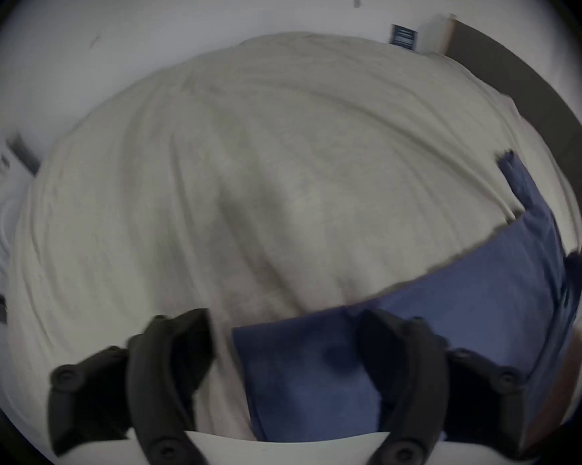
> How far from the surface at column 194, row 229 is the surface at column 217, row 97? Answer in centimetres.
21.9
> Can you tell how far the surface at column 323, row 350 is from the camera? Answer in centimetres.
9.4
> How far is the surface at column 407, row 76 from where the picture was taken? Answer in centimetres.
26.5
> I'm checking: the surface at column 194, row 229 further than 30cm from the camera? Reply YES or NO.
NO
